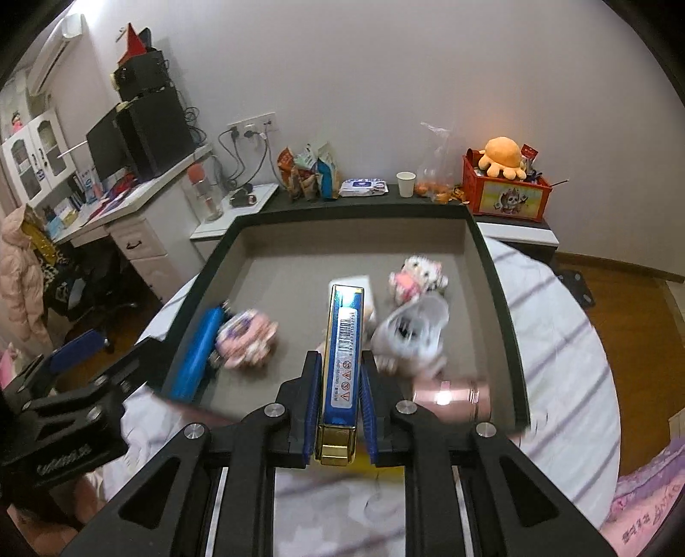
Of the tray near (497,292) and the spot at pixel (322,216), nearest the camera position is the tray near (497,292).
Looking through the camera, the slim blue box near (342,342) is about 10.8 cm away.
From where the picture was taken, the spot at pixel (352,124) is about 89.7 cm away.
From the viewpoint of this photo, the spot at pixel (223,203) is 112.9 cm away.
